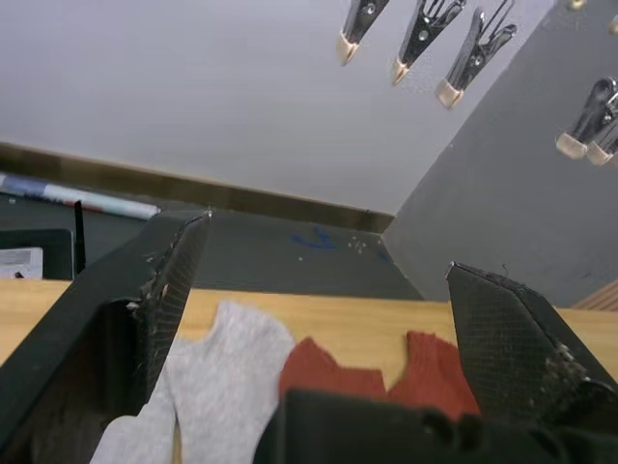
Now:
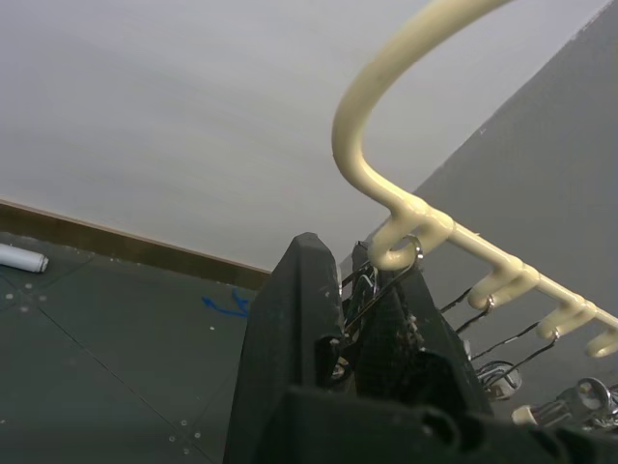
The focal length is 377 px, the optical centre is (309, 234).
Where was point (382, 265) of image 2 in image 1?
moved
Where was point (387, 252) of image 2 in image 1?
moved
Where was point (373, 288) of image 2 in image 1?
on the gripper
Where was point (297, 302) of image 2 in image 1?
on the gripper
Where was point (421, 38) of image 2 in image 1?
out of view
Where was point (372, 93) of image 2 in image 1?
moved
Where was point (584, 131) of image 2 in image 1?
out of view
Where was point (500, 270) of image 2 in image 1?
moved
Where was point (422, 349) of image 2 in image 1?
on the gripper
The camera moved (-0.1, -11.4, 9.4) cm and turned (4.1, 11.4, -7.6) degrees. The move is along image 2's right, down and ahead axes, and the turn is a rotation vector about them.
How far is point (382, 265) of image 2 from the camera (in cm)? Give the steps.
Same point in image 1: it moved, so can't triangulate
Depth by eye: about 8.4 cm
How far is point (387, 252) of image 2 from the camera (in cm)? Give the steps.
Same point in image 1: it moved, so can't triangulate
Depth by eye: about 8.6 cm
